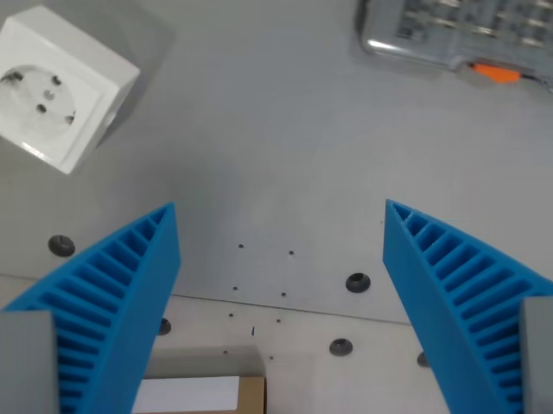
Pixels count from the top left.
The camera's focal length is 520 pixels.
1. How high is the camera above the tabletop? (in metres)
0.317m.
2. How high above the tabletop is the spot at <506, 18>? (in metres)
0.016m.
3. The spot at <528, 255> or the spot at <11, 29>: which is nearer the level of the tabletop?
The spot at <528, 255>.
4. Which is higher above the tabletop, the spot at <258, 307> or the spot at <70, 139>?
The spot at <70, 139>.
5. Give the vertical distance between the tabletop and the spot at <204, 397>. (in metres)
0.026m.
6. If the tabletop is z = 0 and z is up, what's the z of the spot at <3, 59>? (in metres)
0.048m.
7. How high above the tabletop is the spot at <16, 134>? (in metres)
0.048m.
